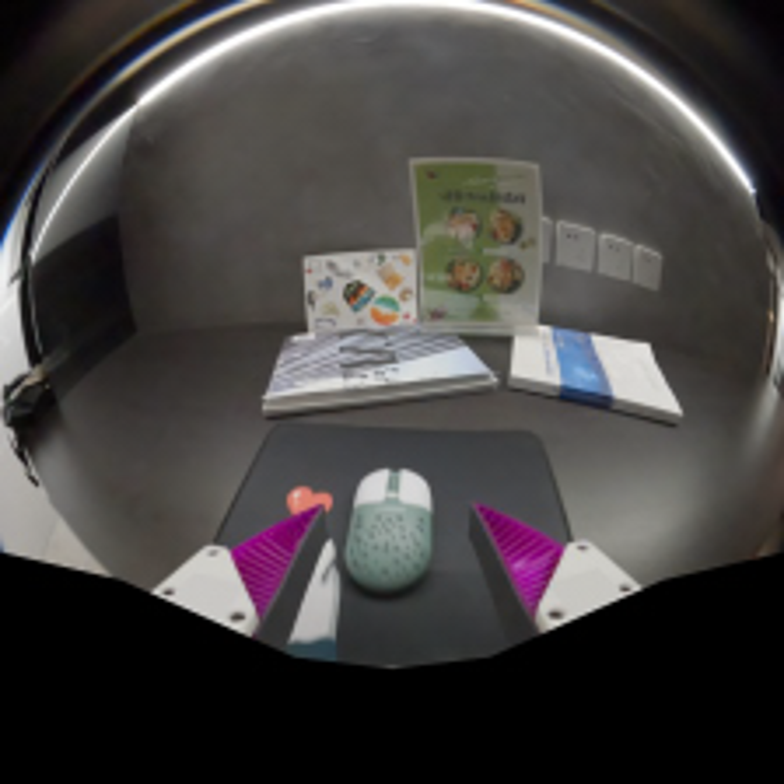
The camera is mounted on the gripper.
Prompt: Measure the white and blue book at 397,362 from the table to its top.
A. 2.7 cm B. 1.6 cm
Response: A

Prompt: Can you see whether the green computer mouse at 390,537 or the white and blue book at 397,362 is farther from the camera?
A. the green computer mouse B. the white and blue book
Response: B

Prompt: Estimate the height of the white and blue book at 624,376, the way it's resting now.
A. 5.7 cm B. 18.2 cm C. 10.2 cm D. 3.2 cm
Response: D

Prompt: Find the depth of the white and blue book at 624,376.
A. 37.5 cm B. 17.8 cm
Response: A

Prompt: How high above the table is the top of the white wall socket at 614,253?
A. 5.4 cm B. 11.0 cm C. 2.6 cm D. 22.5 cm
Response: D

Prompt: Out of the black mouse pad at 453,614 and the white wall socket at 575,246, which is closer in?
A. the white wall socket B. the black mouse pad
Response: B

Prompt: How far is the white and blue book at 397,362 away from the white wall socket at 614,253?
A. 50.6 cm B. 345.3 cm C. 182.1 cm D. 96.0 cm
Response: A

